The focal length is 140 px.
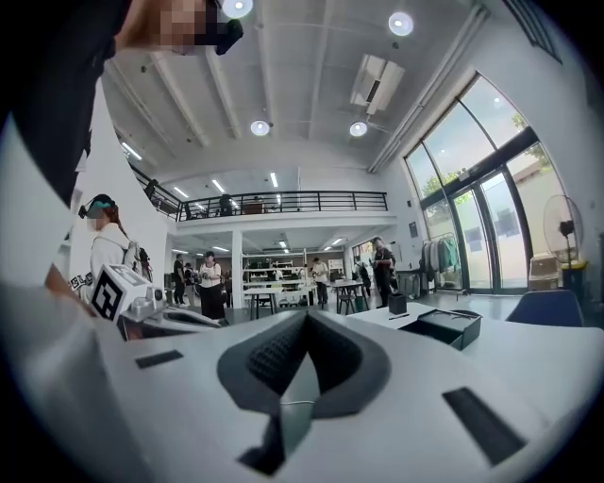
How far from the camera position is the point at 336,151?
16.934 feet

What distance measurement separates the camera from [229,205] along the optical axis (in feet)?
15.150

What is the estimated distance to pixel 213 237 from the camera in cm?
506.4

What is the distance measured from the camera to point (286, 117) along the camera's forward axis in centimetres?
413.5

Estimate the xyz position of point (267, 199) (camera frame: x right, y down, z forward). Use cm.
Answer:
(-140.9, -143.5, 484.8)

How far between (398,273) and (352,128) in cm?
466.9

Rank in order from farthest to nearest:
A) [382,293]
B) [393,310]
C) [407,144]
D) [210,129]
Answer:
[210,129] → [407,144] → [382,293] → [393,310]

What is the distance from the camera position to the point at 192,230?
405.3 cm

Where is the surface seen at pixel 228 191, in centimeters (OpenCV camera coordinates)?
(-428.9, -262.6, 700.2)

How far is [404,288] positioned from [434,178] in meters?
3.298

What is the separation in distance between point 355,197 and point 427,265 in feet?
10.611

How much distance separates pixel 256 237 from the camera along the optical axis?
18.342ft

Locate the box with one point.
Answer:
[449,326]

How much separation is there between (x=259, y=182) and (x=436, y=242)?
731.1cm

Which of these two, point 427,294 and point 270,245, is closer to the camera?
point 427,294

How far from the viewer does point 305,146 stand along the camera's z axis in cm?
507.0

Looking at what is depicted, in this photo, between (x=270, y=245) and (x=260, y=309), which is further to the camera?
(x=270, y=245)

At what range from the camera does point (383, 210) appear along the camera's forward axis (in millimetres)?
4923
